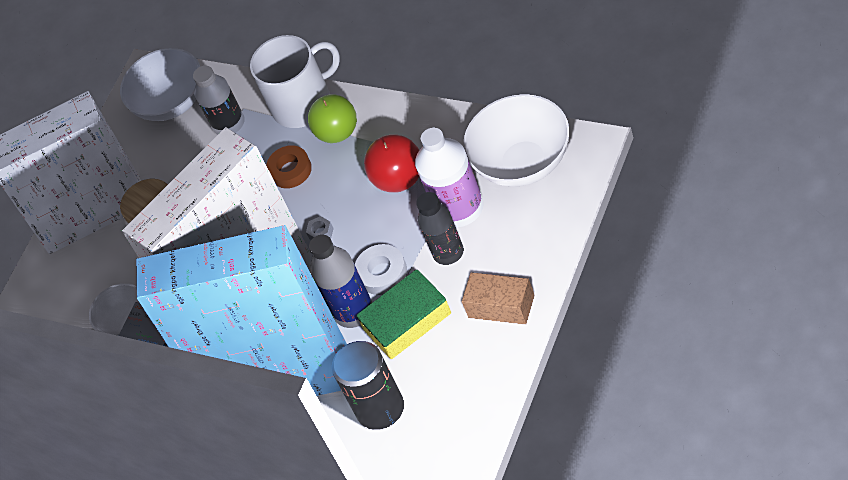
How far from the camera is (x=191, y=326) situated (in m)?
2.50

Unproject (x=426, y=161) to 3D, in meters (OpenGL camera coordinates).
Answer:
(0.003, 0.104, -2.672)

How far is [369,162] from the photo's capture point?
2.78 meters

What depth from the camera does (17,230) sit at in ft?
13.32

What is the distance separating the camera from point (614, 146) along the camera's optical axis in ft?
9.12

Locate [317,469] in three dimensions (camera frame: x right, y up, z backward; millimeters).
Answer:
(-111, -239, -2100)

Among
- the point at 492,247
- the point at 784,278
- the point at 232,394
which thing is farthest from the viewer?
the point at 784,278

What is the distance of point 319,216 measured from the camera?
2833 mm

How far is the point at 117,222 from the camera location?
2.92 m

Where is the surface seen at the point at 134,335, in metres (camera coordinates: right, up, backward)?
(-0.388, -0.128, -2.705)

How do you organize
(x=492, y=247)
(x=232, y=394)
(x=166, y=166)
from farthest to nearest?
(x=166, y=166), (x=492, y=247), (x=232, y=394)

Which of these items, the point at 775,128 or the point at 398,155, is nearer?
the point at 398,155

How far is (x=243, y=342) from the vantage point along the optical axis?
8.350 ft

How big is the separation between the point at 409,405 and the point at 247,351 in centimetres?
22.7

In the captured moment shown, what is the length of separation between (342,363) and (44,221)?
0.57m

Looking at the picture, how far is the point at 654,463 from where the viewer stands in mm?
3426

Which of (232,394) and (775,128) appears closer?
(232,394)

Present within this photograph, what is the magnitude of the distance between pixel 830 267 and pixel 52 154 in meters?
1.47

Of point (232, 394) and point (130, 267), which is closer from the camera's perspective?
point (232, 394)

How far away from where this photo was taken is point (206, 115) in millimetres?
2929

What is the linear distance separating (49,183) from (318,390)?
19.58 inches

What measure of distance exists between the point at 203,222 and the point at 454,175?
35.3cm

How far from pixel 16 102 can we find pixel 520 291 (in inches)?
76.34
